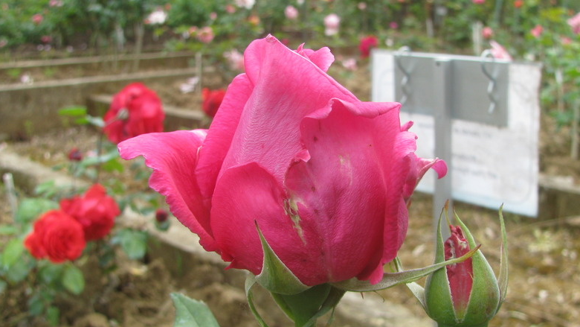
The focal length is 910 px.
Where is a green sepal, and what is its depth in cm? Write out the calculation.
Location: (398, 275)
Endpoints: (334, 286), (477, 250)
Size in the image = √((477 − 334)² + (286 − 250)²) = 147 px
True size ≈ 3.5 cm
Depth = focal length × true size / size in the image = 910 × 3.5 / 147 = 21.7 cm
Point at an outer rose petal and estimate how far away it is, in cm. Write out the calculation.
Location: (343, 188)
Endpoints: (334, 280), (352, 103)
Size in the image = √((352 − 334)² + (280 − 103)²) = 178 px
True size ≈ 4.1 cm
Depth = focal length × true size / size in the image = 910 × 4.1 / 178 = 21.0 cm
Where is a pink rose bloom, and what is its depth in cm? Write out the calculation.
Location: (291, 170)
Endpoints: (121, 143), (409, 197)
Size in the image = √((409 − 121)² + (197 − 143)²) = 293 px
True size ≈ 6.8 cm
Depth = focal length × true size / size in the image = 910 × 6.8 / 293 = 21.1 cm
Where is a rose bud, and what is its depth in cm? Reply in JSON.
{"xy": [463, 296], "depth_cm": 22.6}
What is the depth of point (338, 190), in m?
0.210
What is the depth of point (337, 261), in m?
0.213
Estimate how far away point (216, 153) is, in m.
0.221
